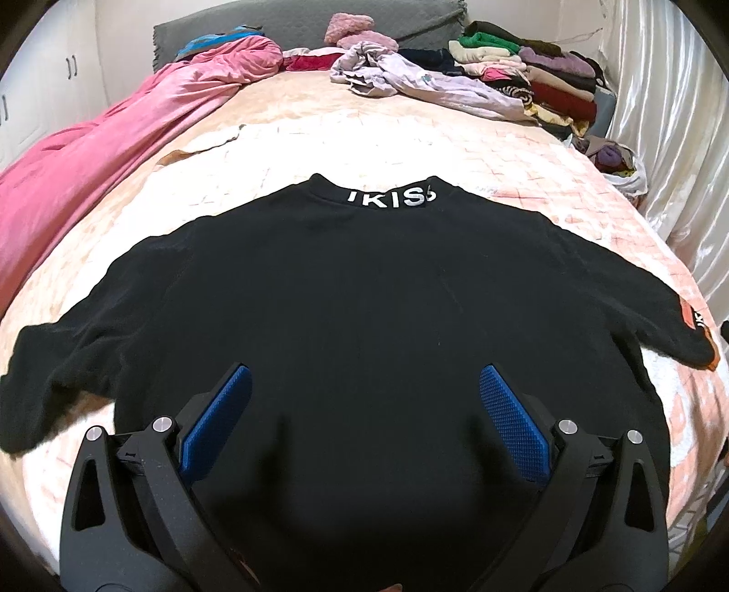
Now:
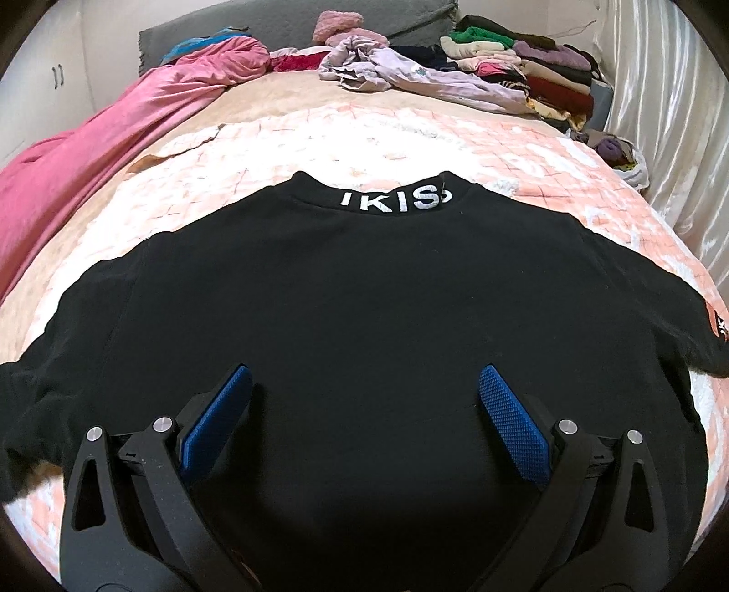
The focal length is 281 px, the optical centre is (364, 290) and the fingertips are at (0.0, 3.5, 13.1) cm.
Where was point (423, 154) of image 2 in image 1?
[420, 159]
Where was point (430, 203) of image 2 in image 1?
[417, 201]
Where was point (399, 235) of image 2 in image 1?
[393, 227]
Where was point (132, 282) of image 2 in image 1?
[185, 252]
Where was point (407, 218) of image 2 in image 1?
[399, 213]
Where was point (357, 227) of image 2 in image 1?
[361, 218]
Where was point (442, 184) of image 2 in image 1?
[427, 186]
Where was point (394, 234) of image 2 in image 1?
[389, 226]
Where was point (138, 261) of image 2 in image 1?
[187, 237]
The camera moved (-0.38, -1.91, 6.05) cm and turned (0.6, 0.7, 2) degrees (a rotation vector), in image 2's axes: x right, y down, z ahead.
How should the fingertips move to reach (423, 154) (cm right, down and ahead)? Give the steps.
Same point in image 1: (420, 159)
Lens distortion: too large to triangulate
Depth by eye ≈ 29.5 cm
Right of the camera ≈ 7.0 cm
Down from the camera ≈ -15.8 cm
Offset = (right, down, depth) − fingertips = (7.0, -15.8, 29.5) − (0.0, 3.5, 13.1) = (7.0, -19.3, 16.4) cm
Is that point where the fingertips would close? no
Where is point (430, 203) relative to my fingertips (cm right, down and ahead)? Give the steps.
Same point in image 1: (417, 201)
Lens distortion: small
Without the rotation = (417, 201) rotated by (-0.6, -0.7, -2) degrees = (410, 203)
Disparity in x = 410 − 430 = -20 px
Pixels from centre = 410 − 364 = 46 px
Depth = (focal length × move right − pixels from centre × move ahead) / disparity = (281 × (-0.38) − 46 × 6.05) / (-20) = (-106.78 − 278.3) / (-20) = -385.08 / (-20) = 19.3 cm
Right of the camera ≈ 4.8 cm
Down from the camera ≈ -6.2 cm
Offset = (right, down, depth) − fingertips = (4.8, -6.2, 19.3) − (0.0, 3.5, 13.1) = (4.8, -9.7, 6.2) cm
Is that point where the fingertips would close? no
